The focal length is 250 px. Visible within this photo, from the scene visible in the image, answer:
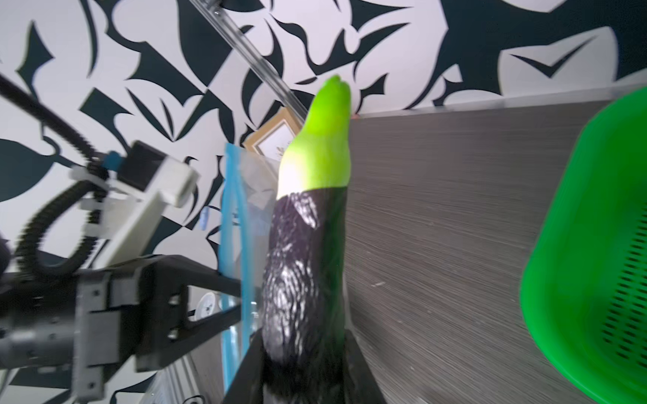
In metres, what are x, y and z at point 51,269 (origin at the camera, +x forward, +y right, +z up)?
(0.150, -0.176, -0.041)

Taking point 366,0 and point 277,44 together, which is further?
point 277,44

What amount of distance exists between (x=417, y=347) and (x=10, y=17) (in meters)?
0.850

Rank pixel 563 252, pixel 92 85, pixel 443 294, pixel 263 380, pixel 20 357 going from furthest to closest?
pixel 92 85, pixel 443 294, pixel 563 252, pixel 20 357, pixel 263 380

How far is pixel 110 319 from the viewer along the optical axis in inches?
5.17

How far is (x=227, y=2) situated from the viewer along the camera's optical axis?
0.579 metres

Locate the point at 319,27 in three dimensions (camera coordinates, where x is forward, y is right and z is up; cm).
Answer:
(50.1, -1.0, 32.8)

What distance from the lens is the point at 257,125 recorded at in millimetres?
747

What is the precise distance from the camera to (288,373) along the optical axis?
65mm

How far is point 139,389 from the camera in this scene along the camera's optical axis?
0.669m

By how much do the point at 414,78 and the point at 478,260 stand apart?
0.328m

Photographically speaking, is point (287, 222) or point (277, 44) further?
point (277, 44)

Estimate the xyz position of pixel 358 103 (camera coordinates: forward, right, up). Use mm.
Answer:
(640, 86, 234)

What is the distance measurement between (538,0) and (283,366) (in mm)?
448

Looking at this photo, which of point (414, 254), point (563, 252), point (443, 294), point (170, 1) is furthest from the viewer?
point (170, 1)

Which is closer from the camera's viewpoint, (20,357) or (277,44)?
(20,357)

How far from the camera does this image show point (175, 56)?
0.584 meters

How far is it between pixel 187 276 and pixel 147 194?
0.061m

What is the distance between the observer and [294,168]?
0.241 feet

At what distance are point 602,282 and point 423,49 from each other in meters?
0.371

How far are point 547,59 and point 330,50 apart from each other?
36.2 centimetres

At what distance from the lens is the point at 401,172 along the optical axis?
1.627 ft

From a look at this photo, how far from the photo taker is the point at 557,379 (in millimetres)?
261
